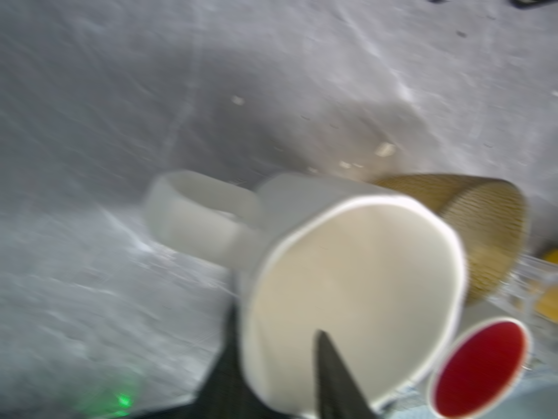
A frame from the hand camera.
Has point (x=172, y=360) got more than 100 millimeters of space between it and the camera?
Yes.
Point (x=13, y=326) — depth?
159 millimeters.
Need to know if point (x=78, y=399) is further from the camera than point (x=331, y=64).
Yes.
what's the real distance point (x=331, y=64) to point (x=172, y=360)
245 millimeters.
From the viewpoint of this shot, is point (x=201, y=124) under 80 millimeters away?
No.
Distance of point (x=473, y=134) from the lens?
201 millimeters.
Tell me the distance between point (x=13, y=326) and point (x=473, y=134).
378 millimeters.
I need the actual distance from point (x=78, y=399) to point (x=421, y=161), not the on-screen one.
332 millimeters.
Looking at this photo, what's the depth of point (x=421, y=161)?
196 millimeters.
